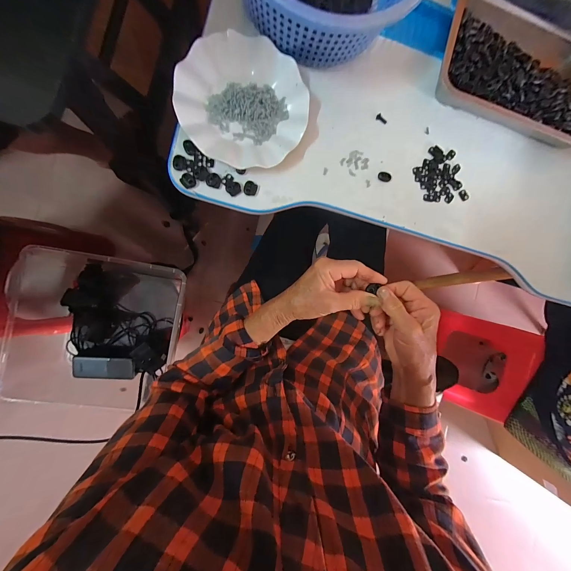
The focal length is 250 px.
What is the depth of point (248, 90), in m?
0.354
